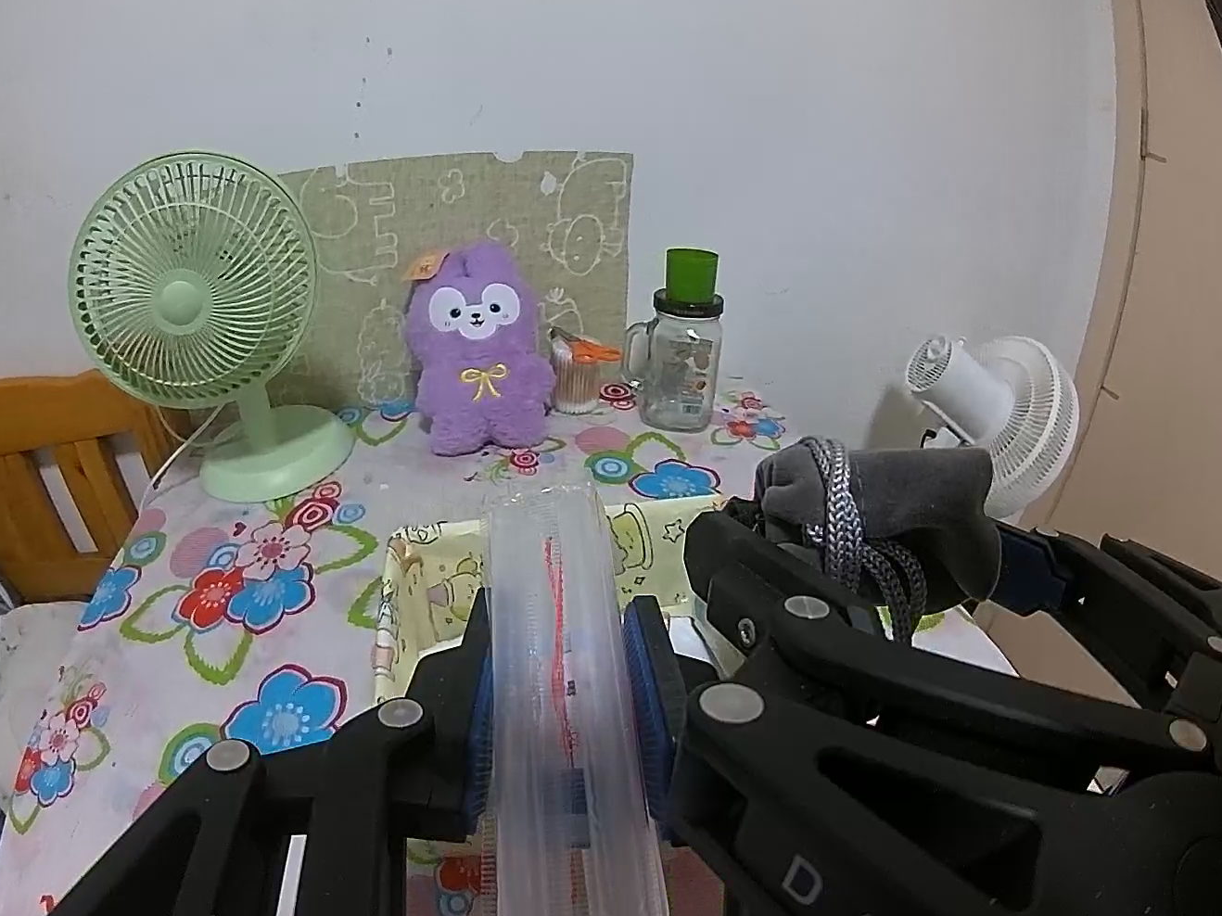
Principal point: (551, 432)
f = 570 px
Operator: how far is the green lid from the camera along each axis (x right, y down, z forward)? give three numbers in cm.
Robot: (12.0, -18.2, 51.8)
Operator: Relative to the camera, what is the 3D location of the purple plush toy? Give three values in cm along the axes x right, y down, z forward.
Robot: (-7.1, -6.9, 53.4)
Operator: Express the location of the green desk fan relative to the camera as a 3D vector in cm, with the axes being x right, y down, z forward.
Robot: (-26.8, -14.4, 33.3)
